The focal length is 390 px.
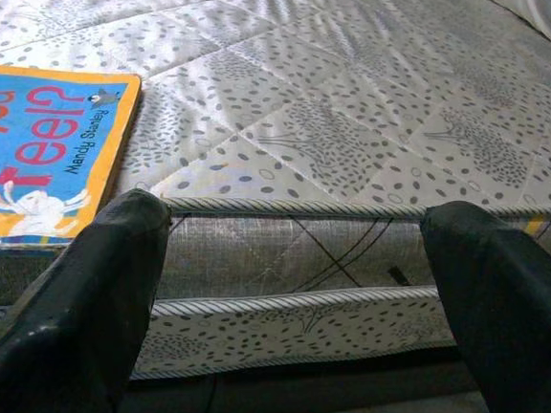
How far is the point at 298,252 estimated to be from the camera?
0.847 feet

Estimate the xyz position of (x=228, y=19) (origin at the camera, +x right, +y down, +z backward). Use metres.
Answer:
(-0.053, -0.209, -0.428)

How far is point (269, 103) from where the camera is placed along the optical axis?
12.99 inches

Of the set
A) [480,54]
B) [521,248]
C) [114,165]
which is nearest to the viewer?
[521,248]

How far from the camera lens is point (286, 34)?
0.43 meters

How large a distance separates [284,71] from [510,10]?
595 mm

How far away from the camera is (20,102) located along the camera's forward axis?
0.827 ft

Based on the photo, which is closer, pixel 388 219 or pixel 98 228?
pixel 98 228

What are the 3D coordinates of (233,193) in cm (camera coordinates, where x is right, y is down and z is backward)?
(-2.7, -0.8, -25.4)

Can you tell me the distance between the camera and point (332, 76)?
38.8 centimetres

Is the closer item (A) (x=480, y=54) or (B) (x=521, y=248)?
(B) (x=521, y=248)

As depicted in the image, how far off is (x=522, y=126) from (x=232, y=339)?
0.36 m

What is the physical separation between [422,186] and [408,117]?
9.5 cm

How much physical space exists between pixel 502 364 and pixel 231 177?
210 mm

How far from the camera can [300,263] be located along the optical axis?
0.26 meters

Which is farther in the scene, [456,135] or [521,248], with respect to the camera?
[456,135]

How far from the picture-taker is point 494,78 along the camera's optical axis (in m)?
0.47

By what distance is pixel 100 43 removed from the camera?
0.34 metres

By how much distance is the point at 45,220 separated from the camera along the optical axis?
0.664 feet

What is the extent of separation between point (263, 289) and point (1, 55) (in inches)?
10.84

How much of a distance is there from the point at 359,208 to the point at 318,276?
0.06 m

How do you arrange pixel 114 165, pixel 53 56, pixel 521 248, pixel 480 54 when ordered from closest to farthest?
pixel 521 248 → pixel 114 165 → pixel 53 56 → pixel 480 54

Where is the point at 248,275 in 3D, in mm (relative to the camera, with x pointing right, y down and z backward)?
(-18, 45, -256)
